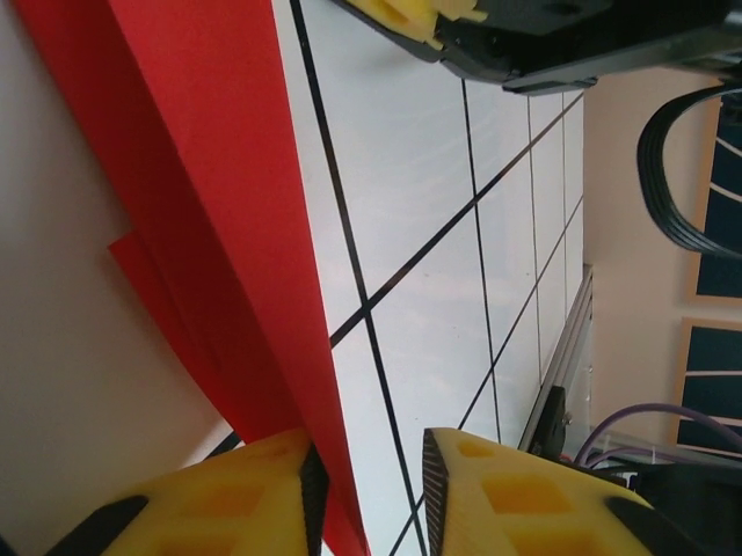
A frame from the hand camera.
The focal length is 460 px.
| gripper approach distance the layered red paper at <171, 83> | 0.9 cm |
| TCP centering move for the layered red paper at <171, 83> | 3.3 cm left / 6.8 cm up |
